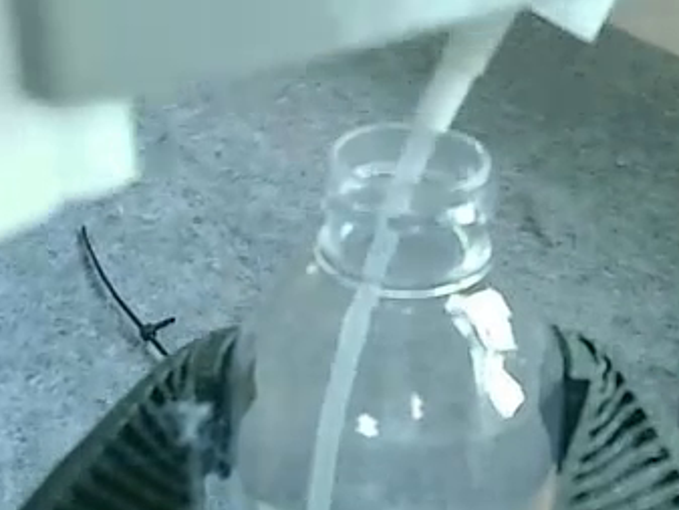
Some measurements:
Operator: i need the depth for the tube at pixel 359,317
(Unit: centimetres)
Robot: 10.7 cm
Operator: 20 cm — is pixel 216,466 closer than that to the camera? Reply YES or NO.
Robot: YES
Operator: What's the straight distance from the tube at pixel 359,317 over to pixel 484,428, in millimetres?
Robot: 20 mm
